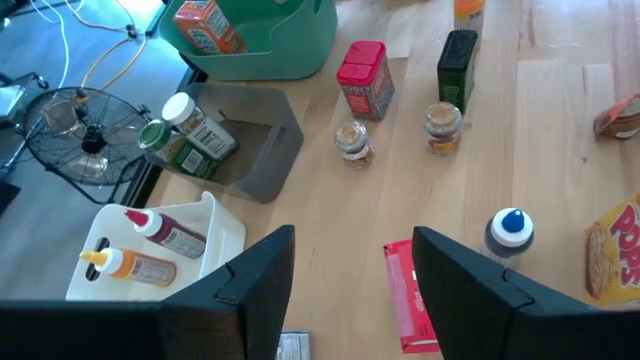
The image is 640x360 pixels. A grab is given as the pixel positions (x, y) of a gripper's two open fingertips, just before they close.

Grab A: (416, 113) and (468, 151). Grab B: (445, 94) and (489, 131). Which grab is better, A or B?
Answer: A

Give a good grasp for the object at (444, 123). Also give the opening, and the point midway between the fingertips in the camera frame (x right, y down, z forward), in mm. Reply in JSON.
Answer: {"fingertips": [[416, 132], [471, 127]], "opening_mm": 60, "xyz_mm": [138, -61, 371]}

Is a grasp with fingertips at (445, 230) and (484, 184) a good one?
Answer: No

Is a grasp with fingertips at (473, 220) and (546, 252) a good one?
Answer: Yes

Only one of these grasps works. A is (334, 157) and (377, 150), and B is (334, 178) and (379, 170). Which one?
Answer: A

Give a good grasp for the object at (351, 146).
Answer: [[333, 158], [377, 136]]

